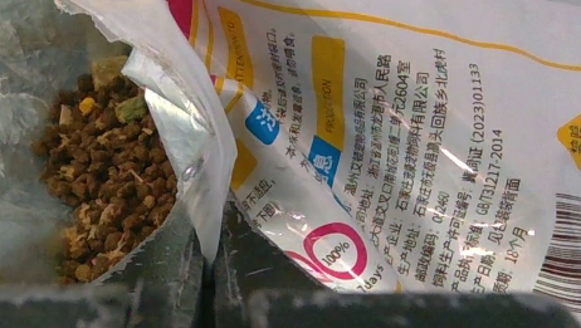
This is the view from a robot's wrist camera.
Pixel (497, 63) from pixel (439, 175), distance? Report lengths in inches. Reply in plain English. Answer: The estimated distance from pixel (439, 175) to pixel (497, 63) is 1.4 in.
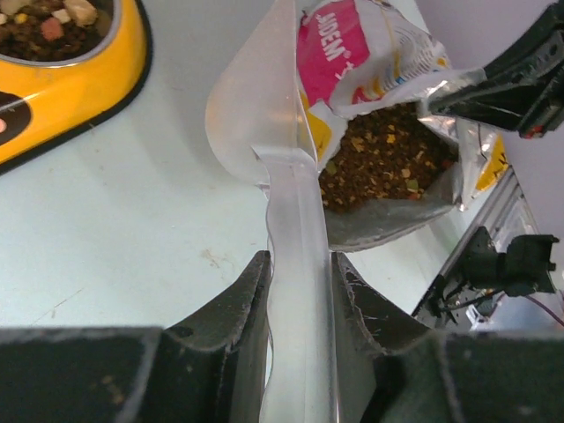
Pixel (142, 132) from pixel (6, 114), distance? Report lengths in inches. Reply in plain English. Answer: The estimated distance from pixel (6, 114) to pixel (142, 132) is 4.4 in.
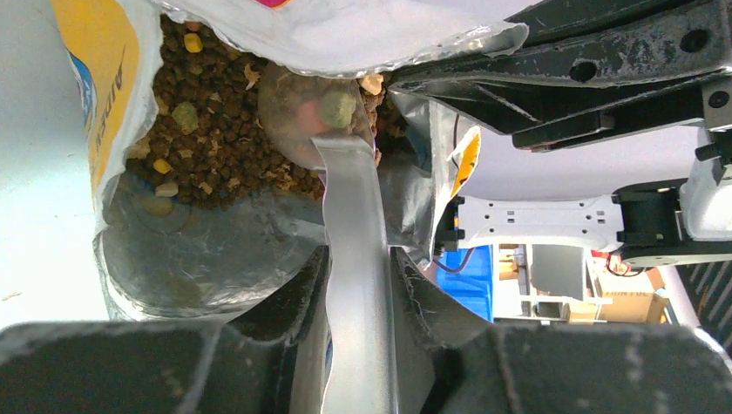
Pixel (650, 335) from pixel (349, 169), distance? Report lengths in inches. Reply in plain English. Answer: The estimated distance from pixel (349, 169) to pixel (650, 335) is 4.8 in.
